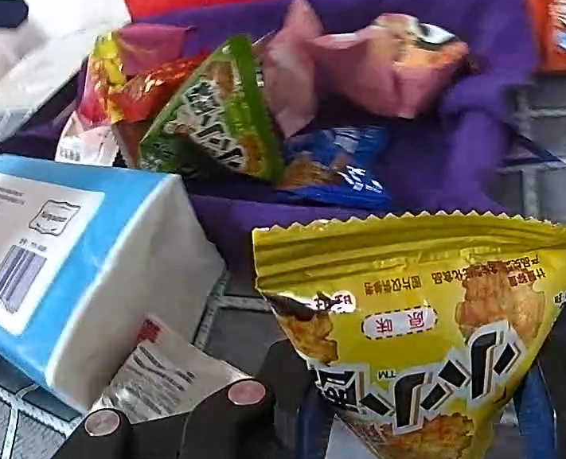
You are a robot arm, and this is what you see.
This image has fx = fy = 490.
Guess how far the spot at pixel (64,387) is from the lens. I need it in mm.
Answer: The spot at pixel (64,387) sits about 138 millimetres away.
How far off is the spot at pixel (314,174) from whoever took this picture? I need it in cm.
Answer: Depth: 21.6 centimetres.
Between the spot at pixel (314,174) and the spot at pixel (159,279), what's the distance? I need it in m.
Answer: Somewhere around 0.084 metres.
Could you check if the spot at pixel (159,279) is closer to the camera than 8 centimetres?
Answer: no
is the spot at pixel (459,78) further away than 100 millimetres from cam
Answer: yes
